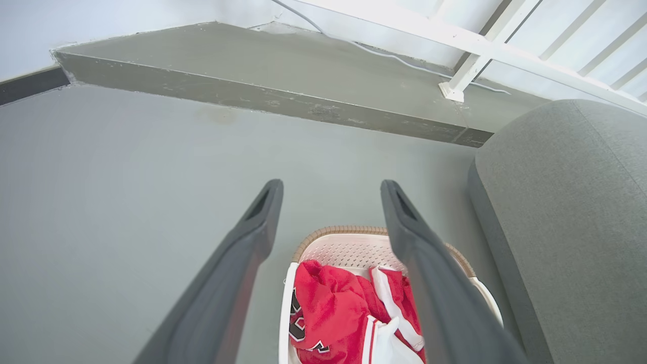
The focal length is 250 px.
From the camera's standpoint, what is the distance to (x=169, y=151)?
49.4cm

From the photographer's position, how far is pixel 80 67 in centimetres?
49.2

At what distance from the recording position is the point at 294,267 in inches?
11.88

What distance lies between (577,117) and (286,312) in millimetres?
562

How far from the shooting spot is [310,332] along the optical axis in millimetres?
318

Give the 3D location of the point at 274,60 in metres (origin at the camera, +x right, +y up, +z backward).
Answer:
(-0.123, 0.295, -0.634)

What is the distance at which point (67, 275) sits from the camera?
34.0 centimetres

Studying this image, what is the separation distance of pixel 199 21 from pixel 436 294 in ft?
2.639

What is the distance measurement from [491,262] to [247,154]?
1.970 ft

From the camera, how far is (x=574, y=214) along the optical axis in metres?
0.365

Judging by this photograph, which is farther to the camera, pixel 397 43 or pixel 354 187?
pixel 397 43

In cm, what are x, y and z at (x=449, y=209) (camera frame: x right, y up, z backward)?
(31.9, -8.8, -61.1)

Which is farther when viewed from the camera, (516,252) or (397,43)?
(397,43)

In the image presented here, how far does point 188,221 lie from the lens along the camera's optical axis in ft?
1.418

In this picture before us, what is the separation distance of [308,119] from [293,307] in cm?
45.0

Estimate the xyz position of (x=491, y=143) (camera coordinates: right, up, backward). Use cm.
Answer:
(37.9, 6.8, -54.3)

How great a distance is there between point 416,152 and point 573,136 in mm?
339

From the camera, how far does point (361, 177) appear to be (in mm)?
592

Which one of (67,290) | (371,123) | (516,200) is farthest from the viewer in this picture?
(371,123)

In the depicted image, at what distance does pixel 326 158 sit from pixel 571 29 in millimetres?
763

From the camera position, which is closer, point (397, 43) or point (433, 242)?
point (433, 242)

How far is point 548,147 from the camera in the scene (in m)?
0.422

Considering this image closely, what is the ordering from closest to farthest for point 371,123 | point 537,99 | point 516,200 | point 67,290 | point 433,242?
point 433,242, point 67,290, point 516,200, point 371,123, point 537,99
